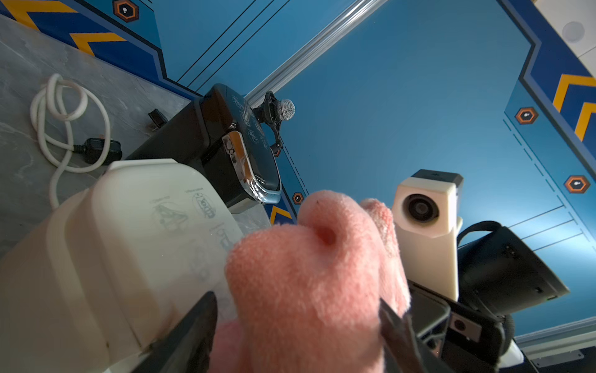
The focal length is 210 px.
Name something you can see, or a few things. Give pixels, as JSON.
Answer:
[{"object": "pink cloth", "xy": [306, 274]}, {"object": "white cord", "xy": [64, 122]}]

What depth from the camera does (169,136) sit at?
33.9 cm

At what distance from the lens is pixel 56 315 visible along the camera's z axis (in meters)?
0.119

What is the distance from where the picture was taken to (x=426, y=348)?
0.203 ft

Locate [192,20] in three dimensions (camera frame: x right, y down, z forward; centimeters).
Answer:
(-23.7, -36.7, 50.3)

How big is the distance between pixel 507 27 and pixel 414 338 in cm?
85.5

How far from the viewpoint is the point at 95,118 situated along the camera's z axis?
1.239 feet

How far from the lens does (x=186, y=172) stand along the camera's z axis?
174mm

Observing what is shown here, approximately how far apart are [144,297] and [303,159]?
2.322 feet

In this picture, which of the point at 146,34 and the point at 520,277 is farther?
the point at 146,34

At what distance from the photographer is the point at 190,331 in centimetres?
7.3

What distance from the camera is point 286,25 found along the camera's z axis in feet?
2.103

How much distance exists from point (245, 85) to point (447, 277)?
80.7 centimetres

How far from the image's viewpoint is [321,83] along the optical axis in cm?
76.6

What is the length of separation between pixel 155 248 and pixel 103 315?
0.135 feet

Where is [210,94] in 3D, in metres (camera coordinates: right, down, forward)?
(-0.124, -0.127, 0.322)

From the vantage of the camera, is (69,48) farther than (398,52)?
No
